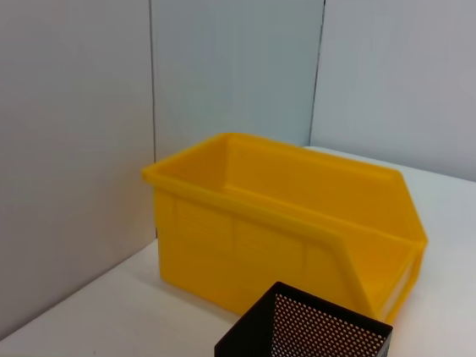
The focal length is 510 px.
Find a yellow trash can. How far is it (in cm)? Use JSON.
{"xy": [256, 211], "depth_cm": 39.4}
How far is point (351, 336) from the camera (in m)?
0.30
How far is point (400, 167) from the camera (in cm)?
79.1
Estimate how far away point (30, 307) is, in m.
0.46
